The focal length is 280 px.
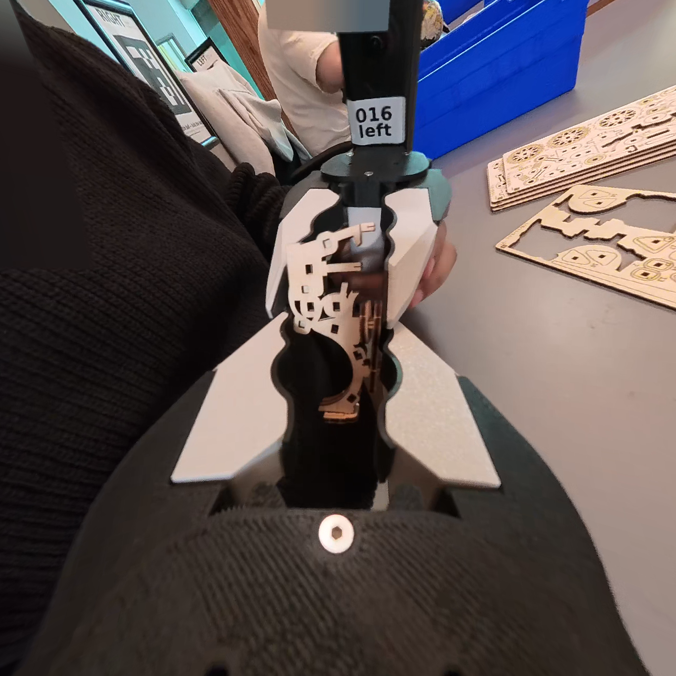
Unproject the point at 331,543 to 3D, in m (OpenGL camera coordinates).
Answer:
(-0.001, -0.038, -0.052)

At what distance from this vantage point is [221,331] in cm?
21.1

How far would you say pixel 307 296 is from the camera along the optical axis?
0.125m

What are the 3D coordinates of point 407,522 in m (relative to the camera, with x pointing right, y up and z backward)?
(0.013, -0.033, -0.052)

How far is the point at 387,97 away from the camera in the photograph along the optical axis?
17.7cm

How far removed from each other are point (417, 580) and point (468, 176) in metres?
0.426

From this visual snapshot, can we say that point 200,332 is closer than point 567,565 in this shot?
No

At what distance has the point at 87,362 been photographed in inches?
5.43

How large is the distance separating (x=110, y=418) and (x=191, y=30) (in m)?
5.480

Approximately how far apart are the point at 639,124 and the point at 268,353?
0.376 meters

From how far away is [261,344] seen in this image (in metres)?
0.105

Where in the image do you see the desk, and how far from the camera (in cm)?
[548, 402], 16.3 cm

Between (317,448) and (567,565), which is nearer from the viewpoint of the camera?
(567,565)

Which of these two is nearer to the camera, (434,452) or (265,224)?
(434,452)

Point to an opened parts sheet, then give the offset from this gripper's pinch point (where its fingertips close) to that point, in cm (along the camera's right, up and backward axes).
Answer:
[592, 252], offset (18.3, 4.7, -5.2)

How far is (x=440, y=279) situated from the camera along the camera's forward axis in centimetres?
20.3

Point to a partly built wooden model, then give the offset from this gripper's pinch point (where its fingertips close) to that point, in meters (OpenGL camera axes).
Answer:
(329,311), offset (-0.004, -0.002, 0.027)

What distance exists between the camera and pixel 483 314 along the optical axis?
222 millimetres

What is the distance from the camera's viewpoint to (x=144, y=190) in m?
0.195

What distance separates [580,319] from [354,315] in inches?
6.26
